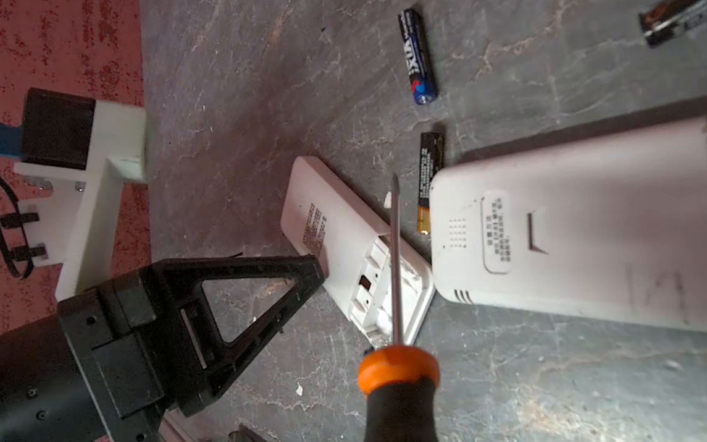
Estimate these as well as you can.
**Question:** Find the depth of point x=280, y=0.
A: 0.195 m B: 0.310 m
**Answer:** B: 0.310 m

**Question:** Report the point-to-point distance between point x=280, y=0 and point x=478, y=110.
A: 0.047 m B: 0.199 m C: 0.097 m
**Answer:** B: 0.199 m

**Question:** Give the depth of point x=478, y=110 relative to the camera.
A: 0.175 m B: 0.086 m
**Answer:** A: 0.175 m

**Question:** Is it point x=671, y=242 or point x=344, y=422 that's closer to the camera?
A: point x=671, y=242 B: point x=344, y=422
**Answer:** A: point x=671, y=242

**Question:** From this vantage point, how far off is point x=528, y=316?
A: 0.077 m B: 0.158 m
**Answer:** B: 0.158 m

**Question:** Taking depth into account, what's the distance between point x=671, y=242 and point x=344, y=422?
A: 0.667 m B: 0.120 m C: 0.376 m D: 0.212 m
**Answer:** D: 0.212 m

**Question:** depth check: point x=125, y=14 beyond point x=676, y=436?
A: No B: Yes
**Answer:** B: Yes

